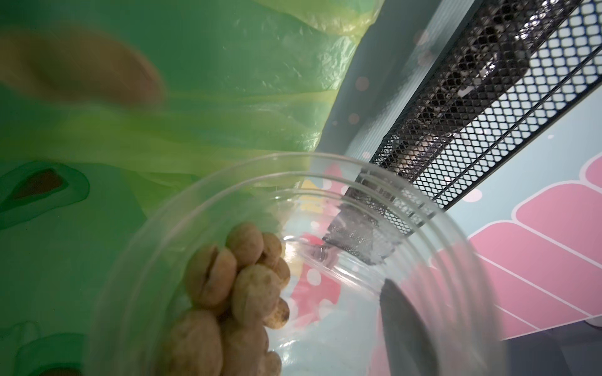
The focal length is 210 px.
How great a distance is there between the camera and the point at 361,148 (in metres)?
0.43

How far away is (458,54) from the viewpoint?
15.9cm

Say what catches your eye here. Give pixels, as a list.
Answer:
- clear open jar (325,201)

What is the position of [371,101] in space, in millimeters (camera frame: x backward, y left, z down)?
(-372, -133, -133)

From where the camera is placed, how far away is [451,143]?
191 millimetres

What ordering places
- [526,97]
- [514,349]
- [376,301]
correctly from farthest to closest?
[514,349] → [526,97] → [376,301]

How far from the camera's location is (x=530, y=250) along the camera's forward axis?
0.43m

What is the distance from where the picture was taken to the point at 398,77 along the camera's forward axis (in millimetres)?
335

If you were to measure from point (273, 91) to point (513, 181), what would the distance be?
1.508ft

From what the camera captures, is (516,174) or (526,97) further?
(516,174)

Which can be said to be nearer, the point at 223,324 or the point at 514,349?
the point at 223,324

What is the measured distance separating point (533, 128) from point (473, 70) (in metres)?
0.06

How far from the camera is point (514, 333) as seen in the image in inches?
23.14

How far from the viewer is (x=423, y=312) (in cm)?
11.9

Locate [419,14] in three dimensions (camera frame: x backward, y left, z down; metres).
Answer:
(-0.284, -0.167, -0.212)

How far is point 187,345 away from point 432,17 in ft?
1.30

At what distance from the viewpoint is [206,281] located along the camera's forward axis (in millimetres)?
82

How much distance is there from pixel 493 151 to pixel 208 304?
0.757 ft
